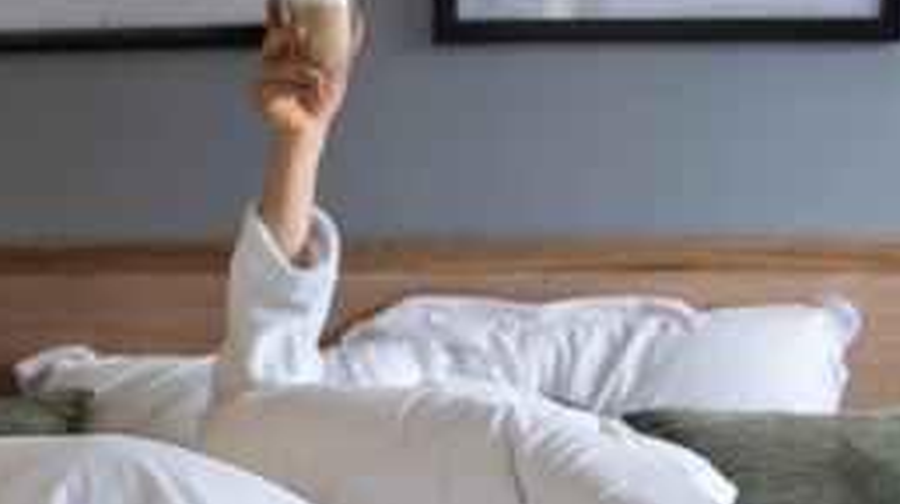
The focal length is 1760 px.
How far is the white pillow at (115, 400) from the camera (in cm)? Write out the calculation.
Edge pixels: (16, 384), (210, 397)
Real size ≈ 27.0 cm
Size in the image = √((210 - 16)² + (397 - 384)²) = 194 px
Distance from the camera = focal length × real size / size in the image = 1760 × 27.0 / 194 = 244.9 cm
